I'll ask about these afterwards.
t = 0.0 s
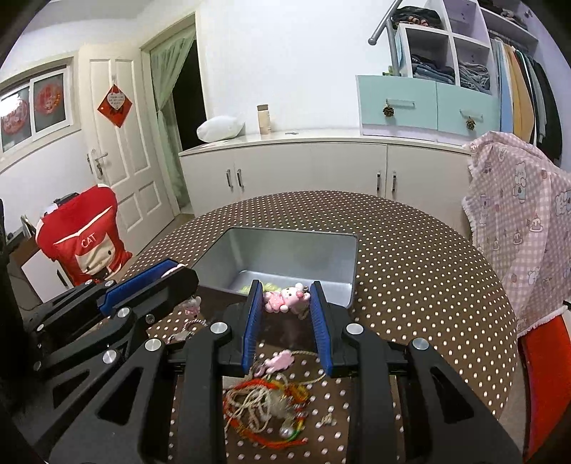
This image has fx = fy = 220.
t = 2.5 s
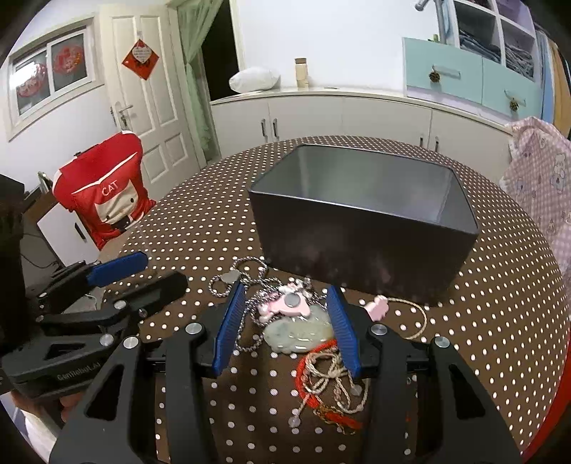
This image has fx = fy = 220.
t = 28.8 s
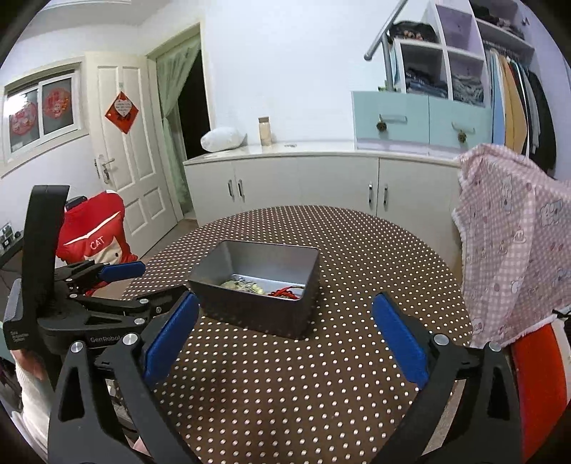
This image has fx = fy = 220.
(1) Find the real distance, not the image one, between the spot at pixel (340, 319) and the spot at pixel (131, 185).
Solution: Approximately 205.2 cm.
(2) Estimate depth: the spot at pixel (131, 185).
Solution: Approximately 159.9 cm.
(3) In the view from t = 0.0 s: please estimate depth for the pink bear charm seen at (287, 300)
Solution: Approximately 11.7 cm.
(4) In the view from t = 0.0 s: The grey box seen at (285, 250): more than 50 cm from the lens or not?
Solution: No.
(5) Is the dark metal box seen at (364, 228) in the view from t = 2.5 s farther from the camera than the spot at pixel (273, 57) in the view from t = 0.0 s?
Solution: No.
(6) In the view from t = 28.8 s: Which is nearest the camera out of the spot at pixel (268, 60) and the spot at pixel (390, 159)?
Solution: The spot at pixel (390, 159).
